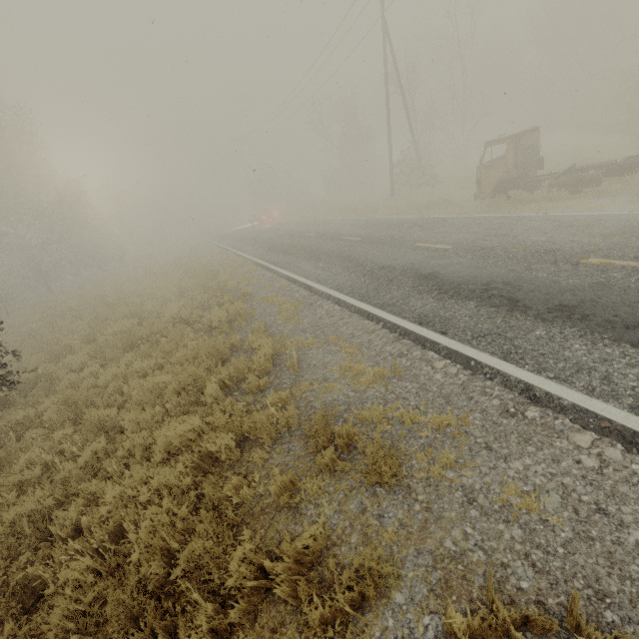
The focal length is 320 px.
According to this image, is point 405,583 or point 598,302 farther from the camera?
point 598,302

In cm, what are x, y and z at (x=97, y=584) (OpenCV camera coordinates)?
(-233, 278, 335)

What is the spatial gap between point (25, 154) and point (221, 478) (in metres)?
34.2

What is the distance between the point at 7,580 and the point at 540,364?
6.69 meters

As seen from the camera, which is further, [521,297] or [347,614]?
[521,297]

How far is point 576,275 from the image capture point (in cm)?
588

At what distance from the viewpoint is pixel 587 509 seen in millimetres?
2766

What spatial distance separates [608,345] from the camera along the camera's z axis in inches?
163

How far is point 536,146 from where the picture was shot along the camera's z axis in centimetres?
1331

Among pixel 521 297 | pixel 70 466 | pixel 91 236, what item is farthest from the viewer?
pixel 91 236

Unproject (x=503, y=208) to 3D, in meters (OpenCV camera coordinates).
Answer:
(7.41, -4.48, 12.84)

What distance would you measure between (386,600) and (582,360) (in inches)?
142

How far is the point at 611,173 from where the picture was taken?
11164mm

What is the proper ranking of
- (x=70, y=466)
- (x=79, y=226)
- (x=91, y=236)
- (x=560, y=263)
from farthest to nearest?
(x=91, y=236) > (x=79, y=226) > (x=560, y=263) > (x=70, y=466)

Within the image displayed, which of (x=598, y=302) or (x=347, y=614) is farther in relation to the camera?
(x=598, y=302)

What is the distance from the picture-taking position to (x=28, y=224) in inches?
989

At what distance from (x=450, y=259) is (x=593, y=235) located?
3.05 metres

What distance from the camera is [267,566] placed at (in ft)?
9.63

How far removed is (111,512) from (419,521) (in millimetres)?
3719

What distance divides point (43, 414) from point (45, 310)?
1685 cm

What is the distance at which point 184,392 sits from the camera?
6016 mm

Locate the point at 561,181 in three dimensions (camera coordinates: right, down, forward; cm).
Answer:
(877, -501, 1158)
